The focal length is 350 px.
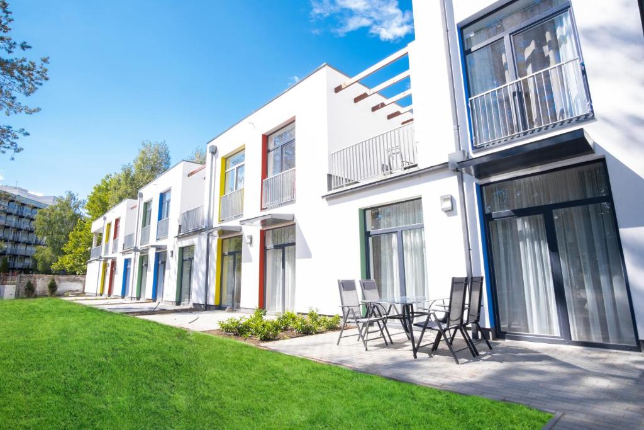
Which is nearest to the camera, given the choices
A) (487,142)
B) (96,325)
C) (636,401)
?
(636,401)

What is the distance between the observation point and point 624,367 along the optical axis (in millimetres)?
3965

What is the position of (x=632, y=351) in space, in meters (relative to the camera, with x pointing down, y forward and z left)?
(1.81, 4.60, -4.13)

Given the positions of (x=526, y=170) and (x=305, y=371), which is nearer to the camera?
(x=305, y=371)

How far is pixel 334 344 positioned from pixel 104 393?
3.46 meters

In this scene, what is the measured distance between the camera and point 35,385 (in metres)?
3.54

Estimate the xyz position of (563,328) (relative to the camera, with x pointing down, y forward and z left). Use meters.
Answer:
(1.70, 5.21, -3.63)

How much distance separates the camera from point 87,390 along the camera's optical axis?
3.42 meters

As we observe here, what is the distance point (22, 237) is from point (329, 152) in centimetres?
7937

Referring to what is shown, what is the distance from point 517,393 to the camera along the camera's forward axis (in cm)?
325

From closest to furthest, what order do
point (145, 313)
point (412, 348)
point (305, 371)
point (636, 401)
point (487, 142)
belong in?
point (636, 401) < point (305, 371) < point (412, 348) < point (487, 142) < point (145, 313)

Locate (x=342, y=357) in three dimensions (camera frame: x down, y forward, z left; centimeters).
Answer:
(198, 481, -28)

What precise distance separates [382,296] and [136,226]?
61.9ft

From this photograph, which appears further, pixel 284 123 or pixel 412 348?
pixel 284 123

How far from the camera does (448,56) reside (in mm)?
6973

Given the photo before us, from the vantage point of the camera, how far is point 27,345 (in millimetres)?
5352

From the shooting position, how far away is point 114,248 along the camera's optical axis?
26062 mm

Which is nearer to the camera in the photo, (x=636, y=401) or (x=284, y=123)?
(x=636, y=401)

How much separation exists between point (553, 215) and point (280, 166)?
802 centimetres

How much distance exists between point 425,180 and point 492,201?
1.35 metres

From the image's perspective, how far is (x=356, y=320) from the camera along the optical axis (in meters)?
5.67

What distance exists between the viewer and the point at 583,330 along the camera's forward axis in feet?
16.6

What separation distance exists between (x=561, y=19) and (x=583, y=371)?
543cm
